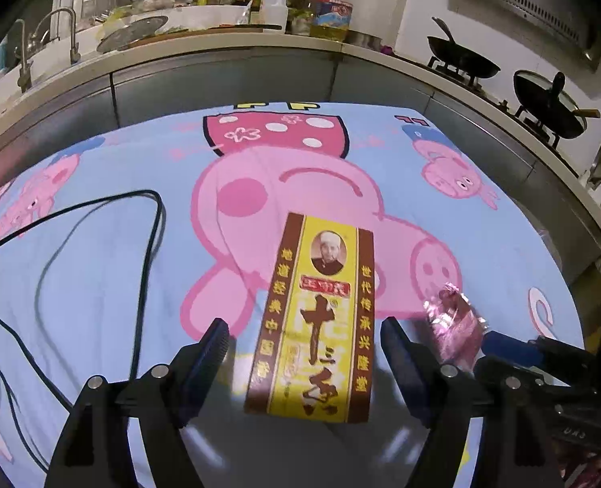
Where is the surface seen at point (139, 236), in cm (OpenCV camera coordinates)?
(-12.7, -0.7, 16.4)

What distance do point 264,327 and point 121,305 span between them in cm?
9.9

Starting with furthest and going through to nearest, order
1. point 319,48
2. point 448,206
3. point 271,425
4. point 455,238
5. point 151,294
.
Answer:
1. point 319,48
2. point 448,206
3. point 455,238
4. point 151,294
5. point 271,425

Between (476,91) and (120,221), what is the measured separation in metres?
0.964

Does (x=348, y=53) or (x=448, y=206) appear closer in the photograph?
(x=448, y=206)

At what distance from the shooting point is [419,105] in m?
0.631

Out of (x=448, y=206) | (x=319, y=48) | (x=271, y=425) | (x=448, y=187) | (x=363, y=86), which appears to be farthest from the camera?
(x=363, y=86)

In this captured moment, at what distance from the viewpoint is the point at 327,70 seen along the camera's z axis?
756 mm

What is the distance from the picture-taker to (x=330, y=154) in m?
0.269

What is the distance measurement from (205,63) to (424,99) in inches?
25.34

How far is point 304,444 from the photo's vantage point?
0.099 metres

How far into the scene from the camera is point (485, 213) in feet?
0.857

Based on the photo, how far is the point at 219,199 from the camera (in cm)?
19.8

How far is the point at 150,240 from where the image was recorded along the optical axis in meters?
0.163

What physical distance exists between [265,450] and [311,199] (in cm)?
19.0

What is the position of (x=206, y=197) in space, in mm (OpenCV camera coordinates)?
(-81, -41, 198)

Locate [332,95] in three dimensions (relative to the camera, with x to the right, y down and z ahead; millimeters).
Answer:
(124, -592, 850)

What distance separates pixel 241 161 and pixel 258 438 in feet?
0.769

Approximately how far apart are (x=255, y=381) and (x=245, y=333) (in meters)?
0.030

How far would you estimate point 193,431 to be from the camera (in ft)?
0.307

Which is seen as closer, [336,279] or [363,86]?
[336,279]

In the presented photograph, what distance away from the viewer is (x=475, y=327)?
0.128 meters
